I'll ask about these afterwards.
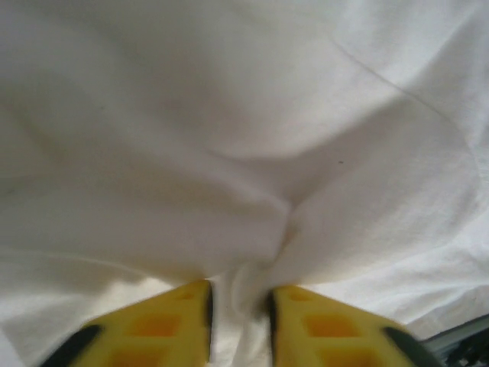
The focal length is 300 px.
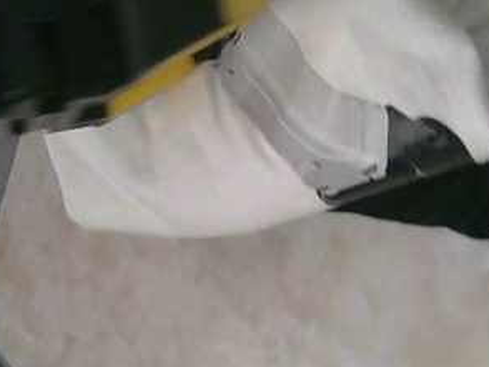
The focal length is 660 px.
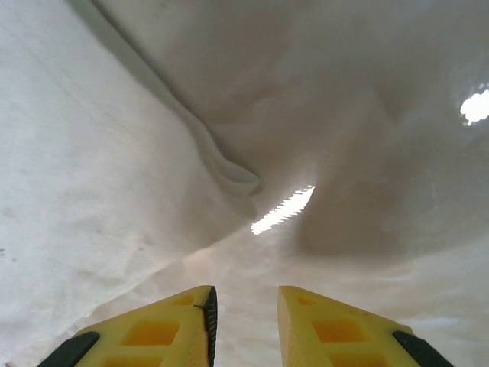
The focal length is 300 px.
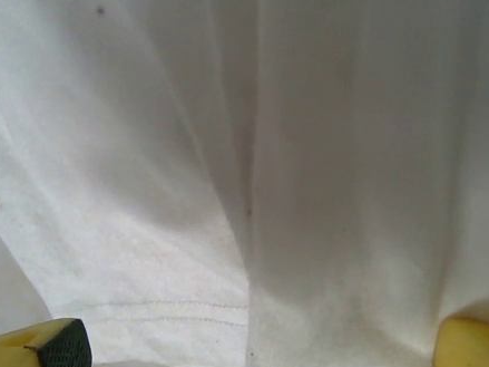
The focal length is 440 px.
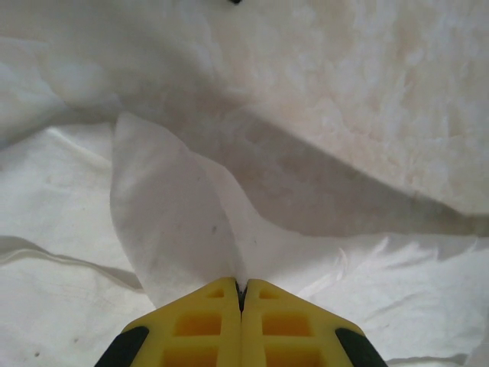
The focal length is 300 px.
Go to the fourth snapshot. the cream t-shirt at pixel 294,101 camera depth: 84mm.
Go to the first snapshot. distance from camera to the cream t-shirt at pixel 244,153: 98mm.
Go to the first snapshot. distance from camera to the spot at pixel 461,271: 210mm.
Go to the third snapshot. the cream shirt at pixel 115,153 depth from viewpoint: 97mm.
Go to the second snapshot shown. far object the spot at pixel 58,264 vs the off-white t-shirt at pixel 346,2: The spot at pixel 58,264.
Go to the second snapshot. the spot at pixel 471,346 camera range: 280mm.
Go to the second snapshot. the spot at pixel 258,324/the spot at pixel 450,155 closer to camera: The spot at pixel 450,155.
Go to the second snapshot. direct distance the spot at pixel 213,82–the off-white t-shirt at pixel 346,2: 74mm.
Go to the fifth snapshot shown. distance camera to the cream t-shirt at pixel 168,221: 153mm.
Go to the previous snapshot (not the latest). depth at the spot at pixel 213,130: 98mm.
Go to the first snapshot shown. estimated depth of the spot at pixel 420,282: 195mm.
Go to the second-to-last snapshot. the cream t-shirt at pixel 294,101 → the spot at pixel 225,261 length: 52mm.
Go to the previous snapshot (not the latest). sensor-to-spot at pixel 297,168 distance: 91mm.
